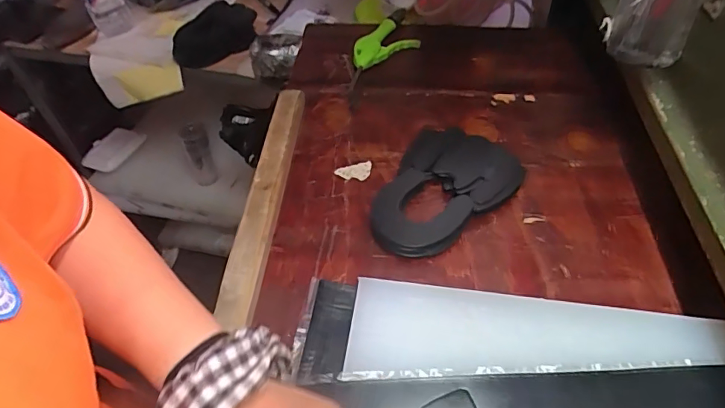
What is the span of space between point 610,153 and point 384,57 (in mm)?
345

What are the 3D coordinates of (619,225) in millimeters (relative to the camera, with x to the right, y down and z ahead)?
(283, 23, 525)

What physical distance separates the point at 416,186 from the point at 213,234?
3.763ft

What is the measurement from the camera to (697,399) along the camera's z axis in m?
0.379

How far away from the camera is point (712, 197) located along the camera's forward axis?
423 millimetres

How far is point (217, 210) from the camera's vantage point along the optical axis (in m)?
1.421

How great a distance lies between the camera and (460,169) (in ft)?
1.819

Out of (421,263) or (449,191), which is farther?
(449,191)

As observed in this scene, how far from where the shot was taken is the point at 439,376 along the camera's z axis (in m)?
0.388

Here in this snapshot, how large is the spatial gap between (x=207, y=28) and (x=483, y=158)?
800 millimetres

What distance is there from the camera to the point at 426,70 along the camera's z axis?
0.756 metres

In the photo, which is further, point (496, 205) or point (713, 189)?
point (496, 205)

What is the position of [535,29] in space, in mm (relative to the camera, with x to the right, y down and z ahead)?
(300, -302, 818)

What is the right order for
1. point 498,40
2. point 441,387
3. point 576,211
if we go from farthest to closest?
point 498,40 → point 576,211 → point 441,387

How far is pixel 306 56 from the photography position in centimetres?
77.6

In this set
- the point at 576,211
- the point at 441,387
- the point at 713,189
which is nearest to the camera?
the point at 441,387

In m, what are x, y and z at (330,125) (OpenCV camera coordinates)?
(-0.044, -0.108, 0.655)

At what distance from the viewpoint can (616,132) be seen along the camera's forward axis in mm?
609

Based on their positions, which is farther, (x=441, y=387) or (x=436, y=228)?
(x=436, y=228)

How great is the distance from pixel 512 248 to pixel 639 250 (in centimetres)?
13.3

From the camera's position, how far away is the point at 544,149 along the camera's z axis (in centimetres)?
60.8

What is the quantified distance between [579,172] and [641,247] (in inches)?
4.55

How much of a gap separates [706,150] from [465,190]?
234 millimetres
